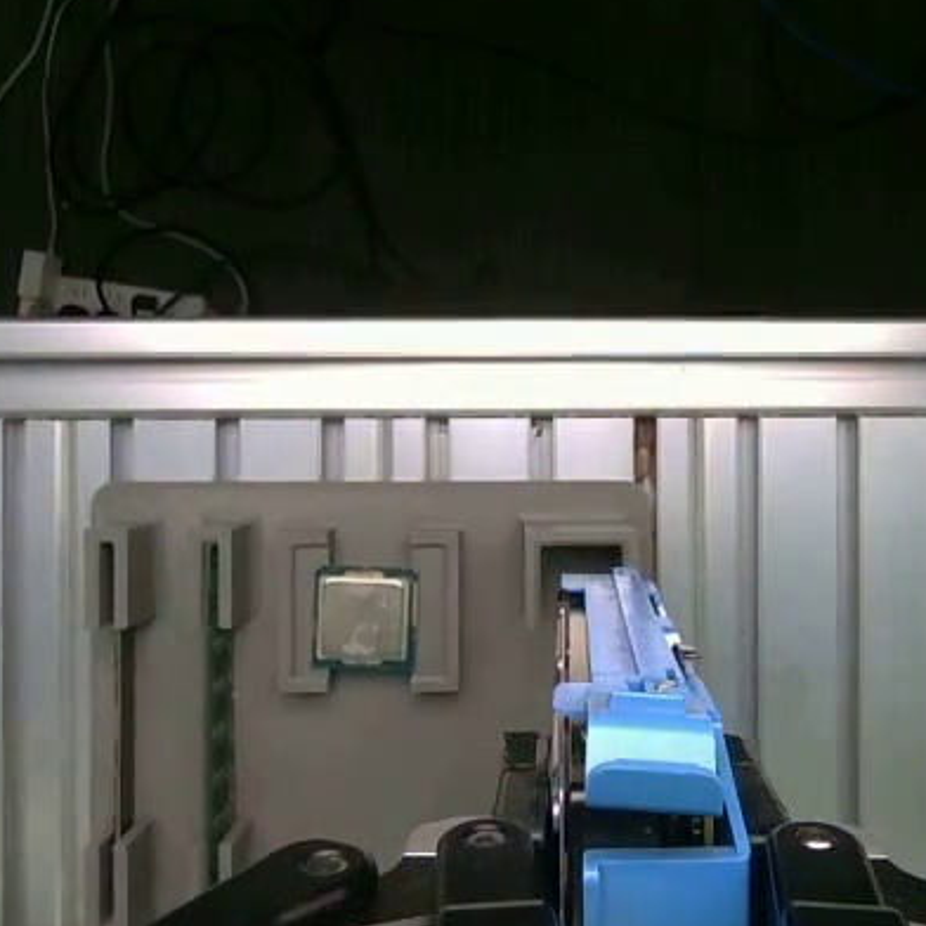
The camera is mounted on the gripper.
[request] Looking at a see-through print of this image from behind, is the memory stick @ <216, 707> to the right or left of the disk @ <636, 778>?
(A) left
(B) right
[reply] B
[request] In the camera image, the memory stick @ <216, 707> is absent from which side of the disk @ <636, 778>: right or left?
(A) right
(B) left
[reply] A
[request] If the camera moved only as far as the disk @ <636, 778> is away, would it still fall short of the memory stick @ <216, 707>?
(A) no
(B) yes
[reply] B
